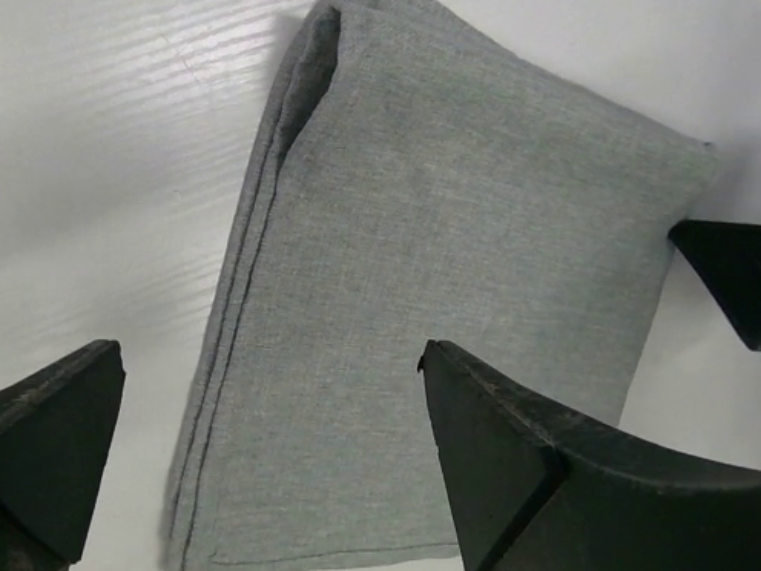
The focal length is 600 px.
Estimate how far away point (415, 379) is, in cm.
28.2
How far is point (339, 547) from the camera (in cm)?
29.1
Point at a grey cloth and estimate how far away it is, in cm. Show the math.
Position in the image: (439, 191)
Edges: (316, 568), (522, 62)
Span in pixels = √((522 - 316)² + (568 - 62)²) = 546 px
Real span ≈ 25.0 cm
Distance = focal length × real span / span in pixels = 600 × 25.0 / 546 = 27.5 cm
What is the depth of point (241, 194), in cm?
22.1
